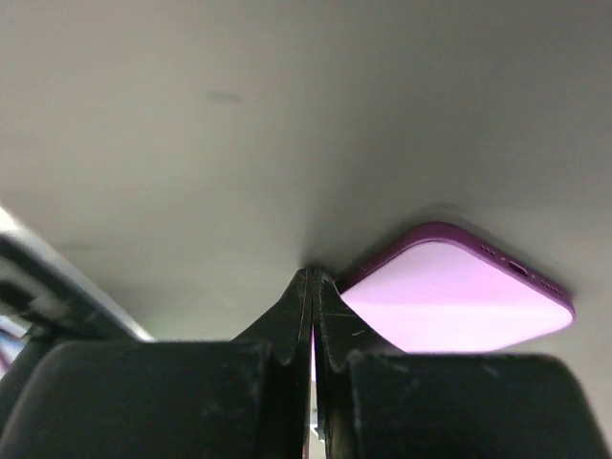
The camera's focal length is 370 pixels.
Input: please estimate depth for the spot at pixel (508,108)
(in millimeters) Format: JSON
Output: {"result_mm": 84}
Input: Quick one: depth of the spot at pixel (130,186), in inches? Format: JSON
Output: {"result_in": 5.2}
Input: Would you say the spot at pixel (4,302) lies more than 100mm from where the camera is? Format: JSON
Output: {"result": true}
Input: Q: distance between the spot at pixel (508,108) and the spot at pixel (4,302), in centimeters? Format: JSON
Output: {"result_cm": 27.1}
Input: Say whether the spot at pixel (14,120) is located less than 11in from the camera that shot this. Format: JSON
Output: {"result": true}
